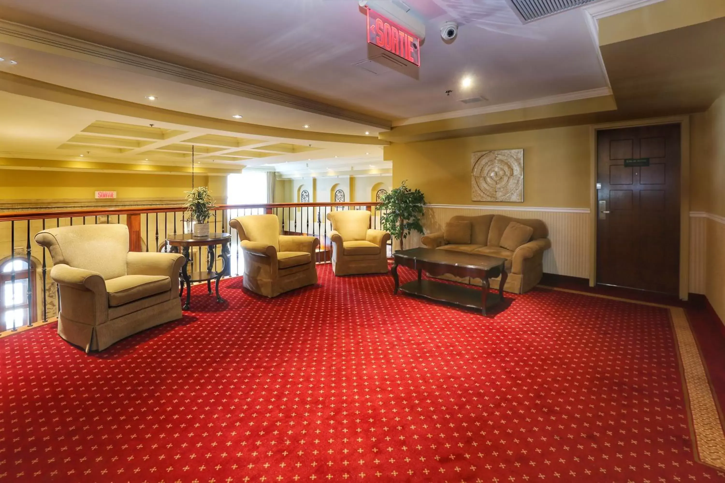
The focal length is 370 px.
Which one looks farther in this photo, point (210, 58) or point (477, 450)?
point (210, 58)

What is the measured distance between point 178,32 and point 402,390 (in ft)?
11.0

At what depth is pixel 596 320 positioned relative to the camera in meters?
3.93

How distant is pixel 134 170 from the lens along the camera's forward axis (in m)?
11.7

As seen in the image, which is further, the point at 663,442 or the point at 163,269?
the point at 163,269

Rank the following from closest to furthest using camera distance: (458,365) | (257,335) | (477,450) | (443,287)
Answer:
1. (477,450)
2. (458,365)
3. (257,335)
4. (443,287)

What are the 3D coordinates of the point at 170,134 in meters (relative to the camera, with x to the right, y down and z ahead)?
(-3.98, -2.23, 7.74)

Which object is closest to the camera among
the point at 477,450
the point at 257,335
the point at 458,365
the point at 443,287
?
the point at 477,450

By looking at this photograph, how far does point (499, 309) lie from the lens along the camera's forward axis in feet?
13.9

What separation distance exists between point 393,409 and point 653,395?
5.74ft

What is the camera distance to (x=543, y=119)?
17.1 feet

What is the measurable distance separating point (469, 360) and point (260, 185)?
1480 cm

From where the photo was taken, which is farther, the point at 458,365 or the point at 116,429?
the point at 458,365

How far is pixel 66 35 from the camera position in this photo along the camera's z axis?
10.3 ft

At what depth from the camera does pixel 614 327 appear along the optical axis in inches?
147

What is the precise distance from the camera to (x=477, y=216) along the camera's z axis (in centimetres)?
621

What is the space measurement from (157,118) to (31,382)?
12.3 ft

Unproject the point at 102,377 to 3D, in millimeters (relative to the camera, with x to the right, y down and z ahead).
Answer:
(-1875, 980, 2689)

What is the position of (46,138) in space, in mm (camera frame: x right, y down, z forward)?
(-5761, -1881, 6781)

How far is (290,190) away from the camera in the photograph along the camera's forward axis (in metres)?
17.9

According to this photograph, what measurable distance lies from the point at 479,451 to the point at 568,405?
32.0 inches

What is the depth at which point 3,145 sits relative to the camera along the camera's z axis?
7.70 meters

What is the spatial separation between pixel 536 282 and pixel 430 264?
2.02 m
